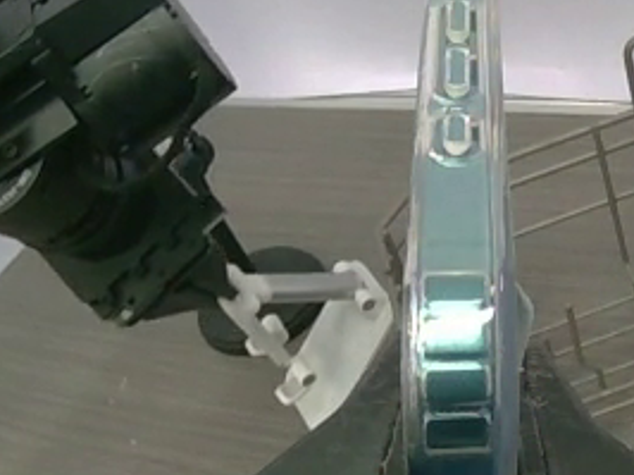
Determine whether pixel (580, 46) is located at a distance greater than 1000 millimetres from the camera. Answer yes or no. no
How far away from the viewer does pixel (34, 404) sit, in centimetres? 81.8 centimetres
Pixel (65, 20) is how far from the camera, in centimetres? 36.2 centimetres
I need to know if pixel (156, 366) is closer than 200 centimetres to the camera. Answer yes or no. yes
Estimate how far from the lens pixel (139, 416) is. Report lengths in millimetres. 760 millimetres
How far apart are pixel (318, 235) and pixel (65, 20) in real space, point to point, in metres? 0.500 metres
